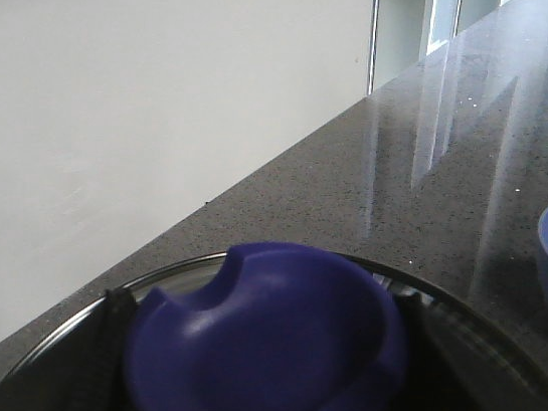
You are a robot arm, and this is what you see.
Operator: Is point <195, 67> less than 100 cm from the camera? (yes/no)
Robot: yes
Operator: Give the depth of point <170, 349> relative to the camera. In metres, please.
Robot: Maybe 0.111 m.
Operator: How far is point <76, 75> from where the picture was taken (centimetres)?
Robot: Roughly 34.7 cm.
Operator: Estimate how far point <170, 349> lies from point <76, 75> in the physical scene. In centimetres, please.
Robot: 29.1 cm
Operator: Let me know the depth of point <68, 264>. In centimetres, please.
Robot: Maybe 38.8 cm.
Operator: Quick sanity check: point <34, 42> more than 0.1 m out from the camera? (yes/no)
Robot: yes
